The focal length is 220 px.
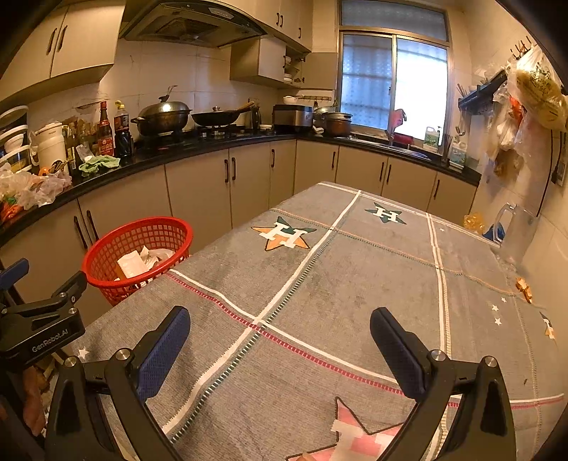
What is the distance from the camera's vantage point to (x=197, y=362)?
0.164 meters

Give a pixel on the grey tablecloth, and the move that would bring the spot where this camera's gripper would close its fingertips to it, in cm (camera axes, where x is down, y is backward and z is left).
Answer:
(355, 284), offset (1.5, -14.0, -9.7)

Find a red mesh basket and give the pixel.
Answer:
[107, 248]

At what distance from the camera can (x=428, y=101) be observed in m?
1.329

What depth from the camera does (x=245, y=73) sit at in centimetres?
130.5

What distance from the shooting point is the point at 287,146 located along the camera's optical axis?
1523 mm

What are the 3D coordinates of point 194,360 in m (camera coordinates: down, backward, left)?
(0.104, -0.165, 0.077)

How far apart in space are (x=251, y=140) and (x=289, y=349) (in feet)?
4.012

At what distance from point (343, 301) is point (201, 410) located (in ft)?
0.627

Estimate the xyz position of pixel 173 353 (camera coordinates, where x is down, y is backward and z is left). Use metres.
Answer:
(0.049, -0.080, 0.048)

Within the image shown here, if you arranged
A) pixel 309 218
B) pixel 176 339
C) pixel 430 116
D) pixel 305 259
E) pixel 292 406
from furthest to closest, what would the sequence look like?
pixel 430 116, pixel 309 218, pixel 305 259, pixel 292 406, pixel 176 339

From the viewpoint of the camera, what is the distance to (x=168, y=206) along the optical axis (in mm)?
857

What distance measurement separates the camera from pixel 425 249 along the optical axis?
1.154 ft

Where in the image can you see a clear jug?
[515, 231]

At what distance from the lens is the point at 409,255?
1.098 ft

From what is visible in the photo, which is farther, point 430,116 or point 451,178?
point 430,116

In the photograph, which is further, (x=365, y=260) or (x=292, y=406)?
(x=365, y=260)

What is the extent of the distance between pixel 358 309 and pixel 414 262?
0.539 ft

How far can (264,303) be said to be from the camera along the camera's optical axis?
0.771 feet

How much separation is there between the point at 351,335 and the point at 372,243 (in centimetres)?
20.4

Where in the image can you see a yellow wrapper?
(474, 222)
